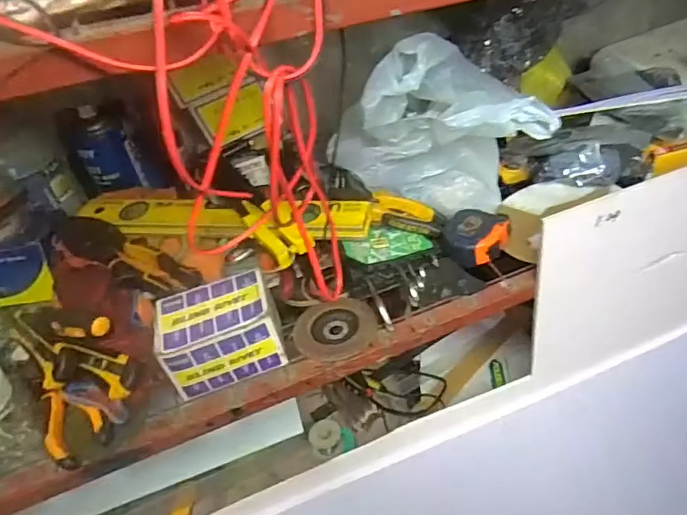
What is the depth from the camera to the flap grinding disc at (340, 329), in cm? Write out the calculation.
Opposite edges: (292, 329), (378, 329)
True size parallel to the image plane ≈ 10.0 cm
Size in the image = 378 - 292 = 86 px
Focal length ≈ 520 px
Distance from the camera = focal length × true size / size in the image = 520 × 10.0 / 86 = 60.5 cm
